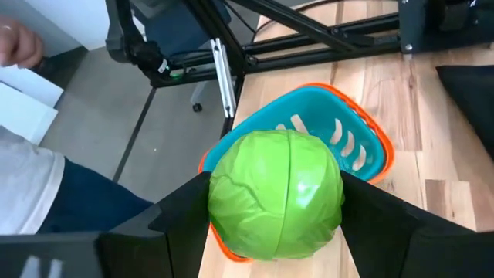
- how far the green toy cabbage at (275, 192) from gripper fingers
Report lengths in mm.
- 27 mm
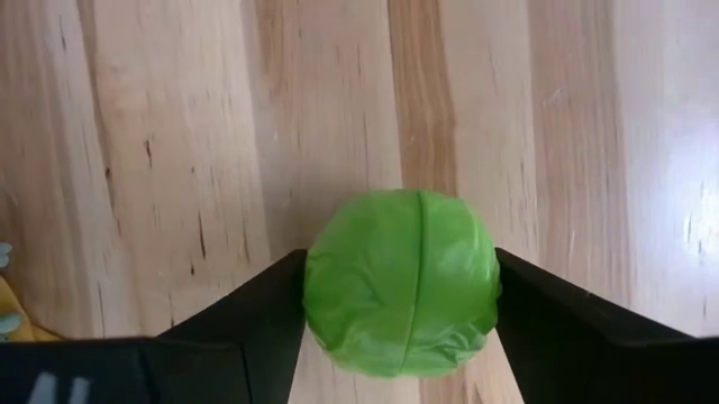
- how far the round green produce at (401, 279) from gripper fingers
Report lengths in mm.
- 27 mm
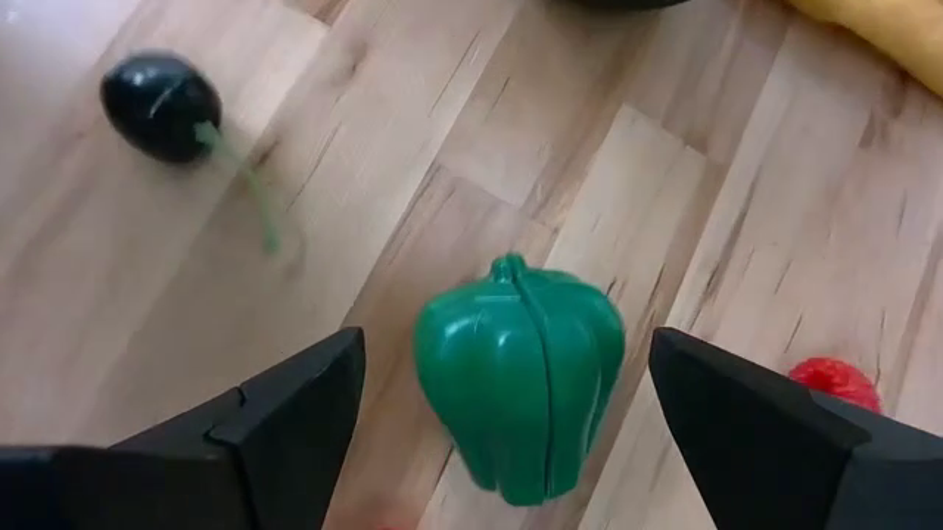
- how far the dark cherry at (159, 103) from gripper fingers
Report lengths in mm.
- 100 mm
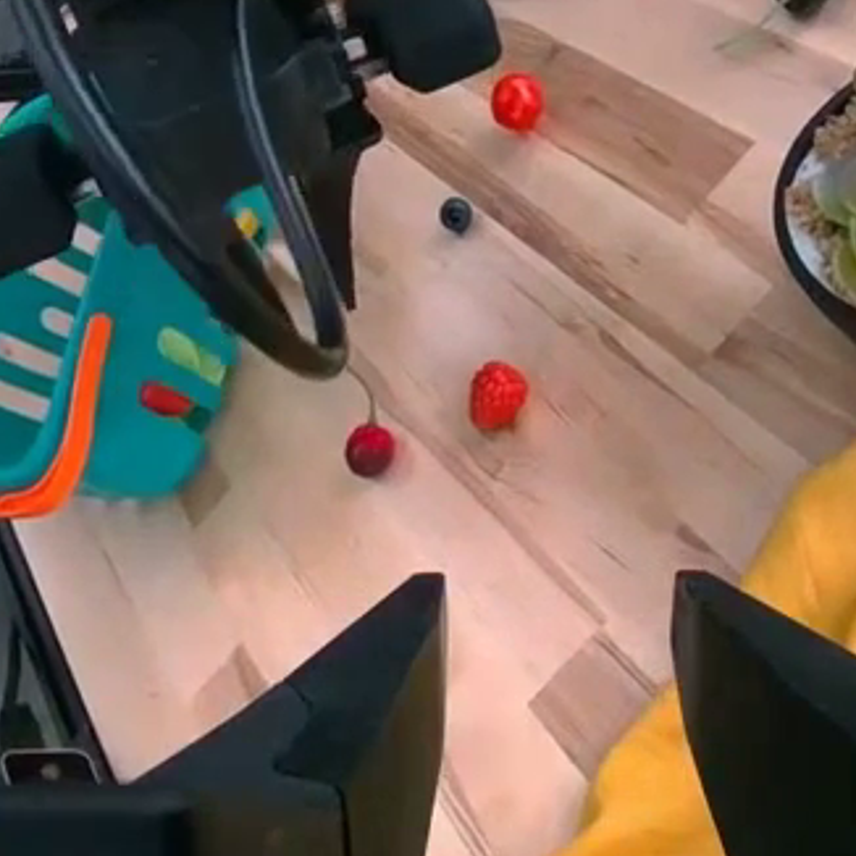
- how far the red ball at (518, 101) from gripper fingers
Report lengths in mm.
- 334 mm
